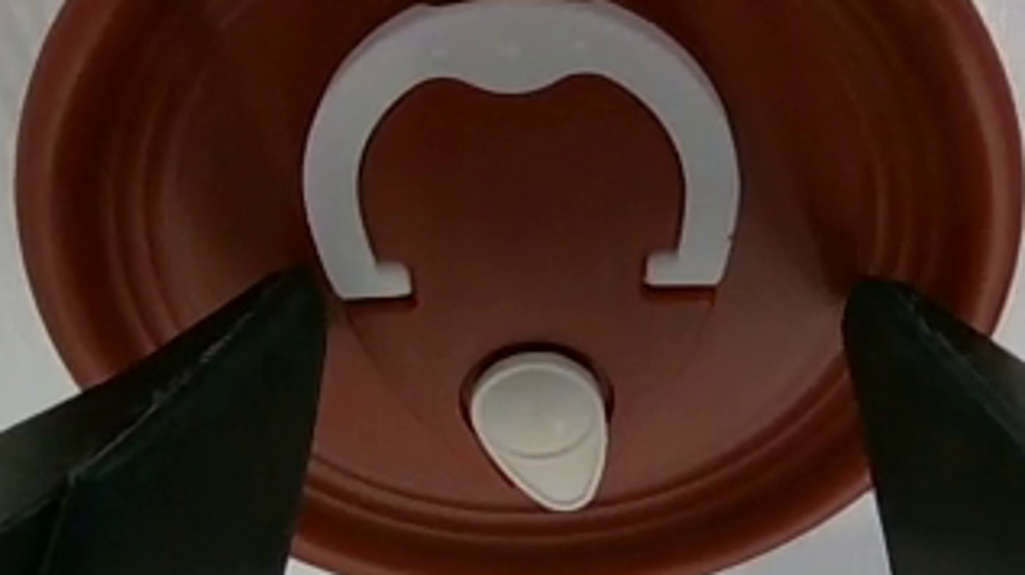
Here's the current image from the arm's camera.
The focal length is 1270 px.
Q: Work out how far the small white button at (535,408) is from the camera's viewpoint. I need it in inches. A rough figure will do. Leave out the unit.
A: 6
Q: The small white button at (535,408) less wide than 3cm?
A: yep
